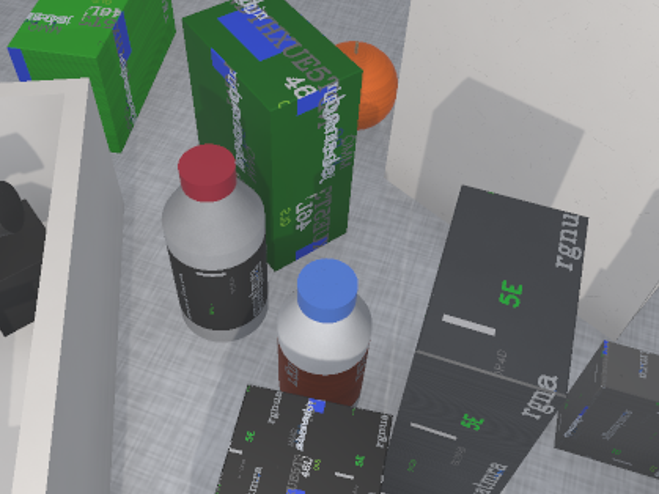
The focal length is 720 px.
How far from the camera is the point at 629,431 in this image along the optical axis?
392mm

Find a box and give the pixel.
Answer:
(488, 353)

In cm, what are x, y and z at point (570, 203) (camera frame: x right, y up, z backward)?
(14.5, 2.6, -43.4)

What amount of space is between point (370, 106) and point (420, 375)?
0.296 m

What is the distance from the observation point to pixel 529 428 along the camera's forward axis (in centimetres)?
30.1

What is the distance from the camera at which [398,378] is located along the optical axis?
45.6 cm

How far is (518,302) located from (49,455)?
0.663 ft

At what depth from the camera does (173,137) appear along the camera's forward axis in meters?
0.573

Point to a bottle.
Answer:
[324, 334]

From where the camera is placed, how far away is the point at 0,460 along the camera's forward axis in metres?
0.410

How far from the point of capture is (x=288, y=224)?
0.466m

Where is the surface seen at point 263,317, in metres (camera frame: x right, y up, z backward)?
(-0.043, -0.046, -0.473)

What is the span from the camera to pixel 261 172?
1.412 feet

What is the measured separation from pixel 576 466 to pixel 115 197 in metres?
0.342

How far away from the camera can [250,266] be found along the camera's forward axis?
41.4cm
